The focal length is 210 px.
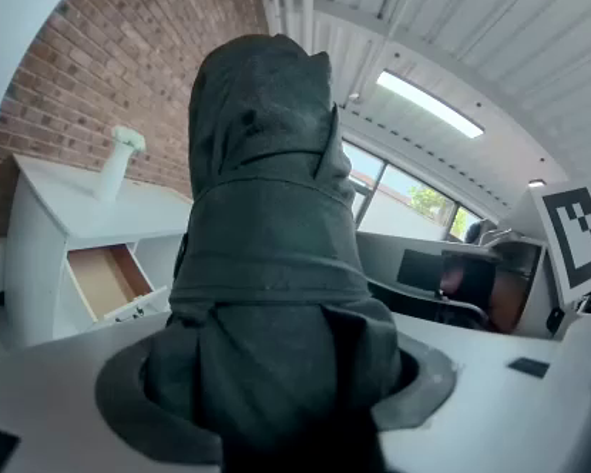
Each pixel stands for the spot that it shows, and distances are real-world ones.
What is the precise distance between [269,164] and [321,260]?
1.79 inches

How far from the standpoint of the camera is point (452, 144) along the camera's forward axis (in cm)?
263.5

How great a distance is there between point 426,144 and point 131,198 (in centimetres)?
380.7

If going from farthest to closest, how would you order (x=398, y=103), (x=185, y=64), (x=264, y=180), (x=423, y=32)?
(x=398, y=103) → (x=423, y=32) → (x=185, y=64) → (x=264, y=180)

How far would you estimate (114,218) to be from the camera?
0.591 meters

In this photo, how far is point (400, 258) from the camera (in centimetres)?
11.5

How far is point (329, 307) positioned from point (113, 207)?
91.7 centimetres

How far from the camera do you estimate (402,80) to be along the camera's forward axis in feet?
5.028

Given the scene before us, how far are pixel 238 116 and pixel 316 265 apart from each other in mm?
75

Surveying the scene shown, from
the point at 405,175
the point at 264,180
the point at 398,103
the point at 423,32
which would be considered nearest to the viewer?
the point at 264,180

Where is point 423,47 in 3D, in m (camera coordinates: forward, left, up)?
(1.292, -1.161, 1.571)

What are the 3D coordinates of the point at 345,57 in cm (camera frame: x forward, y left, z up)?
(199.9, -63.6, 208.2)

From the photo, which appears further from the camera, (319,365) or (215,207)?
(215,207)

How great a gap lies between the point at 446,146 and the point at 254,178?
3760mm

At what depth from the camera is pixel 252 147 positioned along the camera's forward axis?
0.290 feet

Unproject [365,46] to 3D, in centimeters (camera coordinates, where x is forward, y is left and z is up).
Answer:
(171.2, -79.3, 198.0)

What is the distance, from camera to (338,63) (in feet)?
7.030

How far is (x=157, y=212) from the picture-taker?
0.891 m

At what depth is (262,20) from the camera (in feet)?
4.427

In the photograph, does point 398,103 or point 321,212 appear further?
point 398,103

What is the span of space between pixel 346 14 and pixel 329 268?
2.261m

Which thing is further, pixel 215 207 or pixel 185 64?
pixel 185 64

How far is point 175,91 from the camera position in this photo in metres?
1.075
